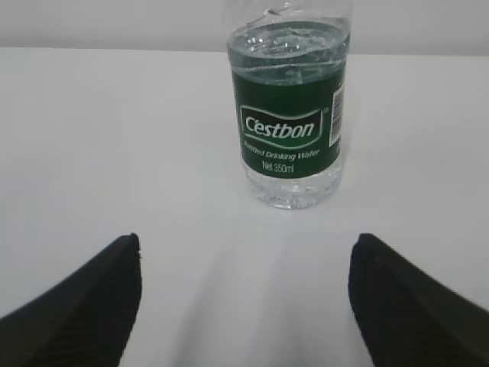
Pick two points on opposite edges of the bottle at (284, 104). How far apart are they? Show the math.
Physical size ≈ 5.4 cm
Endpoints: (236, 104), (342, 104)
Size in the image = 342 - 236 = 106 px
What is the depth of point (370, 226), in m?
0.20
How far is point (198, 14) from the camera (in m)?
0.42
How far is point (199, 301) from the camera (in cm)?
17.6
